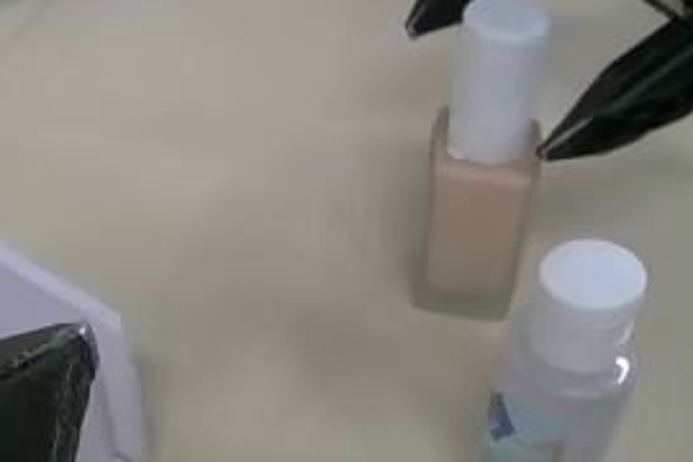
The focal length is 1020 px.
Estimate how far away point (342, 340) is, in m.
0.34
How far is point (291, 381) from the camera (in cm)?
32.7
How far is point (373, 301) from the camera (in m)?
0.35
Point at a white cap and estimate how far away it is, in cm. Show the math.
Position in the image: (504, 50)
Opposite edges: (458, 72), (539, 85)
Size in the image = sqrt((539 - 458)^2 + (85 - 72)^2) = 82 px
Actual size ≈ 2.4 cm
Distance = focal length * actual size / size in the image = 1020 * 2.4 / 82 = 29.9 cm
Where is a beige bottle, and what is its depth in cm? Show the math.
Position in the image: (486, 134)
Opposite edges: (433, 149), (537, 161)
Size in the image = sqrt((537 - 433)^2 + (161 - 149)^2) = 105 px
Actual size ≈ 3.2 cm
Distance = focal length * actual size / size in the image = 1020 * 3.2 / 105 = 31.1 cm
